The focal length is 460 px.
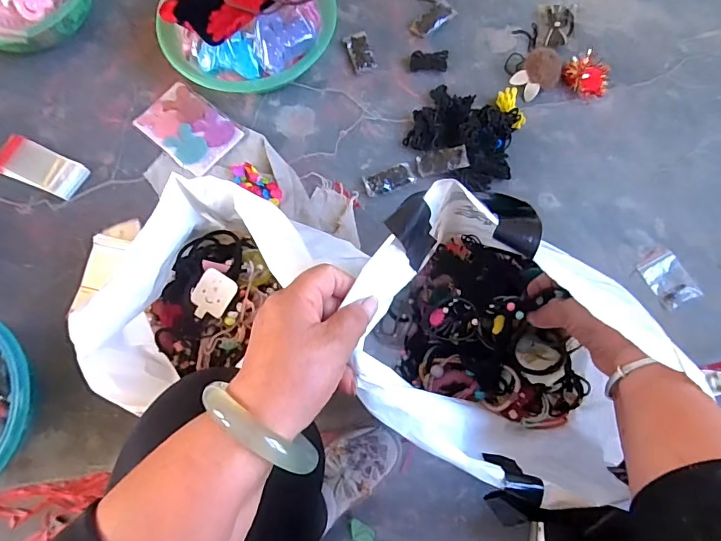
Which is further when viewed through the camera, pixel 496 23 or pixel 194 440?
pixel 496 23

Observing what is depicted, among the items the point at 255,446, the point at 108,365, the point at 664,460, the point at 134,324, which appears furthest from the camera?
the point at 134,324

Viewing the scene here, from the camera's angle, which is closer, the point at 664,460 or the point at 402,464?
the point at 664,460

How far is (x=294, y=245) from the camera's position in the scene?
1.558 ft

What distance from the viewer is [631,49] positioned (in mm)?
684

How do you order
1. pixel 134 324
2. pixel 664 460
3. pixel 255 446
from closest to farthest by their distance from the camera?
pixel 255 446
pixel 664 460
pixel 134 324

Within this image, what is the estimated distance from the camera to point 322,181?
0.63m

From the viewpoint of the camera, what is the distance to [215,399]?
0.25m

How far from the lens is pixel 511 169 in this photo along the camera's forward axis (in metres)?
0.62

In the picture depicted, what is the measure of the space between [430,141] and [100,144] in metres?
0.47

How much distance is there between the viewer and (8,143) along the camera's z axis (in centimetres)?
66.3

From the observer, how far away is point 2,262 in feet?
2.04

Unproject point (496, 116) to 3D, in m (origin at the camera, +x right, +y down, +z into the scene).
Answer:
(0.185, -0.208, 0.607)

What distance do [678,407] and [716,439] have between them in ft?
0.09

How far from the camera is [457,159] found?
611mm

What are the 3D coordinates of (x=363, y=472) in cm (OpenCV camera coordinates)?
(0.5, 28.7, 64.7)

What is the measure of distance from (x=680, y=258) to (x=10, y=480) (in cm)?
87.8

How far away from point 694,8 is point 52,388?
3.527ft

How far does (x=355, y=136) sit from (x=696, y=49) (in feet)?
1.78

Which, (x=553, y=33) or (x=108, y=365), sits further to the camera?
(x=553, y=33)

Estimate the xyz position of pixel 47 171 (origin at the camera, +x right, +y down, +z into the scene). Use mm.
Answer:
(-426, -136, 646)

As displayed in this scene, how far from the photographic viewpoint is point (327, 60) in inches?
27.05

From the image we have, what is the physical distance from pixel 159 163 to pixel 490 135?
458 millimetres
